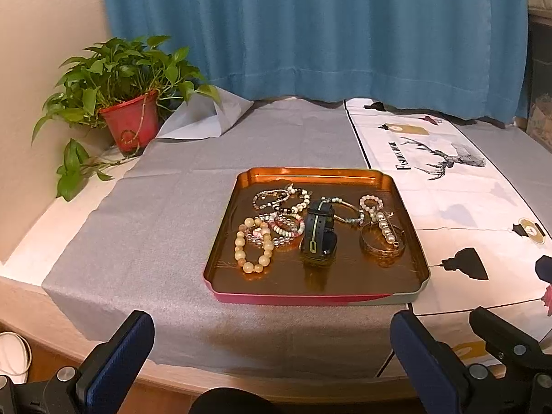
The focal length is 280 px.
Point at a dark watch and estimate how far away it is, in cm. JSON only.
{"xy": [319, 235], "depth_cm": 29.2}
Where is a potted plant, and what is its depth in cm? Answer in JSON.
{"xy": [123, 103], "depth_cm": 51.7}
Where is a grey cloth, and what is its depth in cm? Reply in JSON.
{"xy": [164, 217], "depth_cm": 41.8}
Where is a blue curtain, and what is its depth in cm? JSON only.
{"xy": [319, 11], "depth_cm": 55.7}
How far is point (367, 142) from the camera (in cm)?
56.0
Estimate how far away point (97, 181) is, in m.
0.556
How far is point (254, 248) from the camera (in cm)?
35.1
